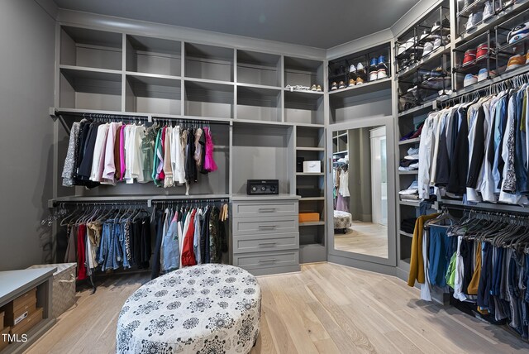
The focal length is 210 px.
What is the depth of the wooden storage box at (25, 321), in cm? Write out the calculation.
Endpoints: (11, 334), (42, 311)
Real size ≈ 27.1 cm
Apparent size = √((42 - 11)² + (334 - 311)²) = 39 px
Depth = focal length × real size / apparent size = 210 × 27.1 / 39 = 145.9 cm
